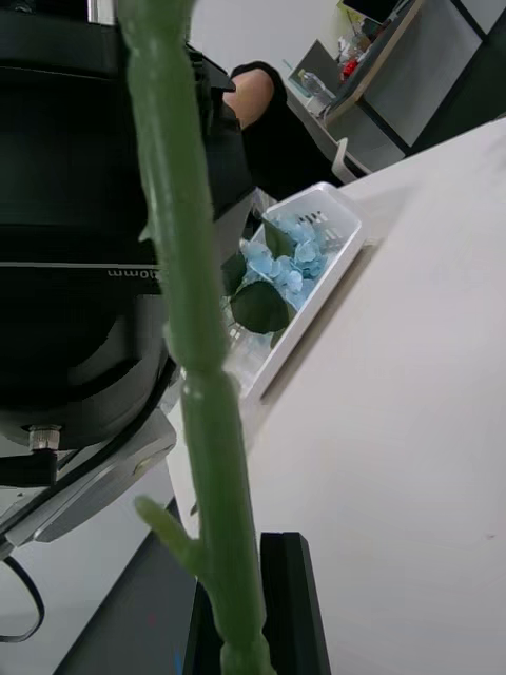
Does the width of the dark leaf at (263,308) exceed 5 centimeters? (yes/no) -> yes
